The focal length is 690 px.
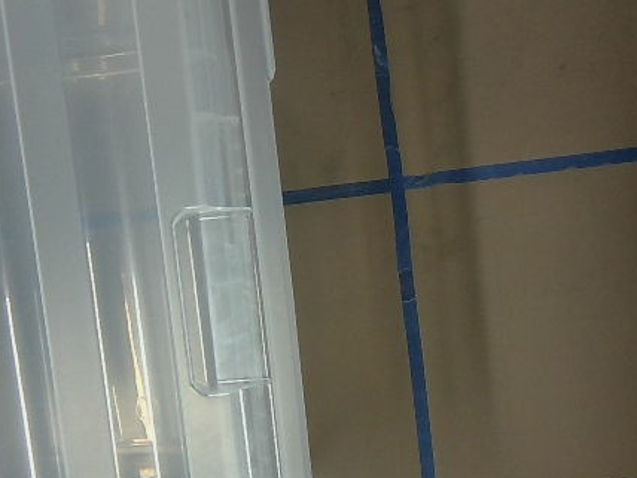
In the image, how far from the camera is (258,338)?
1.282 ft

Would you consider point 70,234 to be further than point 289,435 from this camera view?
Yes

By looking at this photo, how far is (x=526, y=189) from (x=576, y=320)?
0.332 feet

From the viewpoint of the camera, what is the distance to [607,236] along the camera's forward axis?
48.0 cm

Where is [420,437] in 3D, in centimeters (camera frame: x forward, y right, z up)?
(50.1, 7.5, -14.6)

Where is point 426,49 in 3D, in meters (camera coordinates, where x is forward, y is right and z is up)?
(0.485, 0.075, 0.132)

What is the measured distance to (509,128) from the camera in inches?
18.99

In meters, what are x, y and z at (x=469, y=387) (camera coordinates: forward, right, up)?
(0.495, 0.110, -0.109)

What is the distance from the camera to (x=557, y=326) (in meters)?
0.487

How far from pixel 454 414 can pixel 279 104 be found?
25.7cm

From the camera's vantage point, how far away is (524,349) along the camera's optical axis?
0.490m

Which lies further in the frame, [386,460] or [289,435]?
[386,460]

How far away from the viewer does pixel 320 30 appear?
49.1cm

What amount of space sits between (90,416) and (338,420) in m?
0.171

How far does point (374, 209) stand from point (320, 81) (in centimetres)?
9.7

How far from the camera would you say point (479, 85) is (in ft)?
1.584

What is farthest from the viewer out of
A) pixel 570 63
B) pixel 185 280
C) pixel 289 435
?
pixel 570 63

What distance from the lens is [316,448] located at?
50.9 centimetres

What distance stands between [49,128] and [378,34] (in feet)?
0.739

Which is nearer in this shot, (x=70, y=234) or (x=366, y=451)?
(x=70, y=234)

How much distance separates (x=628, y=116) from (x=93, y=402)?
41.0 centimetres

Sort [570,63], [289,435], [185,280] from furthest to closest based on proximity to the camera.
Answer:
[570,63] → [185,280] → [289,435]

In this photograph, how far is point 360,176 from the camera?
0.494 m
